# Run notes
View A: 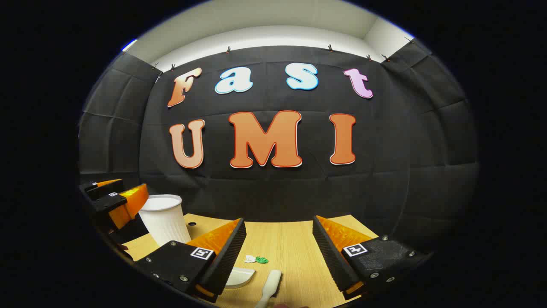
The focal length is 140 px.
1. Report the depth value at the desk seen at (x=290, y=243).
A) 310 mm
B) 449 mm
B
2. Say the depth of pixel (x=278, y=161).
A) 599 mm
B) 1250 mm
A
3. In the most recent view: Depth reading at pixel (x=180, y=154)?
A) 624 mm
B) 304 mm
A
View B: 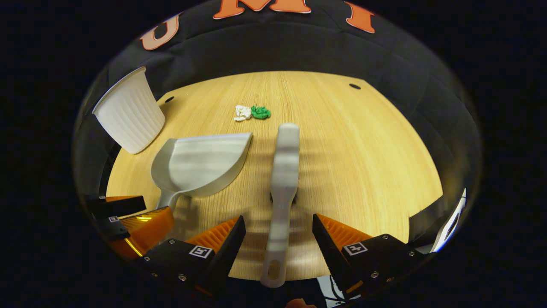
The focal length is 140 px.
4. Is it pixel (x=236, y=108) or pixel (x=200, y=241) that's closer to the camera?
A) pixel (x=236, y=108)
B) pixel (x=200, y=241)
B
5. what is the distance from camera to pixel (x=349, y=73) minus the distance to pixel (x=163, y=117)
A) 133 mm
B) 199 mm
A
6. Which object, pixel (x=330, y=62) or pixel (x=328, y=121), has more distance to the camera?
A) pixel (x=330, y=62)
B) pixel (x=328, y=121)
A
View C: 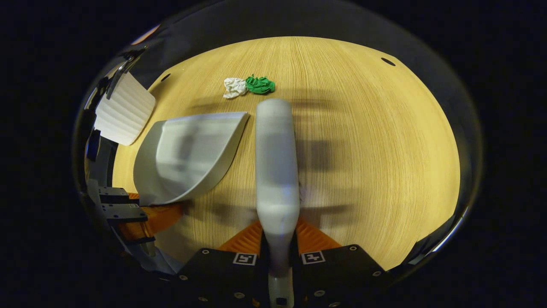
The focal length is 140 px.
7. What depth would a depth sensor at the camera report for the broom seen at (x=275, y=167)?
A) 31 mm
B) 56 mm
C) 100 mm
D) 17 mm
C
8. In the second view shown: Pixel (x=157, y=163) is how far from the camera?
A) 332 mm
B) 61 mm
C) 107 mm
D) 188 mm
D
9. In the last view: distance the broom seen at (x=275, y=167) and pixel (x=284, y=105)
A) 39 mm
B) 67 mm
B
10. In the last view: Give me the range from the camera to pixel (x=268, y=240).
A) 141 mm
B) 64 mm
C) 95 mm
C
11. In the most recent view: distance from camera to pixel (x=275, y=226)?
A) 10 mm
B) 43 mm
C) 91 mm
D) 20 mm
C
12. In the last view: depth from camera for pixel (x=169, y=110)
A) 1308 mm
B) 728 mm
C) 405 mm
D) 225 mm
D
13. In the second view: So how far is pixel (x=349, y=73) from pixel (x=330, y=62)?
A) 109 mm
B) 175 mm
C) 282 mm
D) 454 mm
A
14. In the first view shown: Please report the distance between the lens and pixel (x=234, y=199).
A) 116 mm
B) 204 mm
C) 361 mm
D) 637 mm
D
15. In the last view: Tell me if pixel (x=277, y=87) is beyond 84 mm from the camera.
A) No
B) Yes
B
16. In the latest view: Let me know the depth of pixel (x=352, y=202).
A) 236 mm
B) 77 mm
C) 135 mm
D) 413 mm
C
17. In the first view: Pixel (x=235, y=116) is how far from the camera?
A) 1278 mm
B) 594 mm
B
